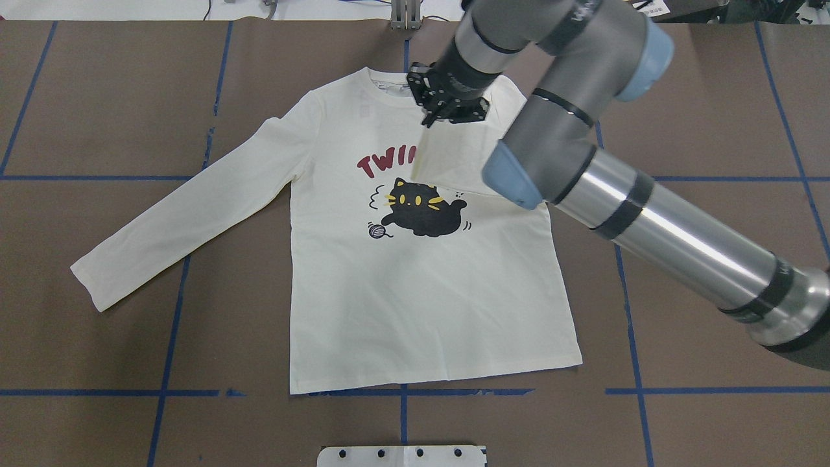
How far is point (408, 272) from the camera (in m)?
0.830
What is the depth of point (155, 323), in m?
0.793
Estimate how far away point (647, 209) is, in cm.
46.1
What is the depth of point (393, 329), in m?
0.792
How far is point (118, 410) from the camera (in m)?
0.739
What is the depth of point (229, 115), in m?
0.943
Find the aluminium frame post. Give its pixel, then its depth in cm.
(404, 14), 99.1 cm
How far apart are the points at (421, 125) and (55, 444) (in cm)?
83.7
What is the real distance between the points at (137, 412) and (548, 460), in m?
0.672
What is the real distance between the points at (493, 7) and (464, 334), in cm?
80.1
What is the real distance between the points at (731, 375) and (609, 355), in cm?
20.6
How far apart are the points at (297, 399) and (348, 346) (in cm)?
11.8
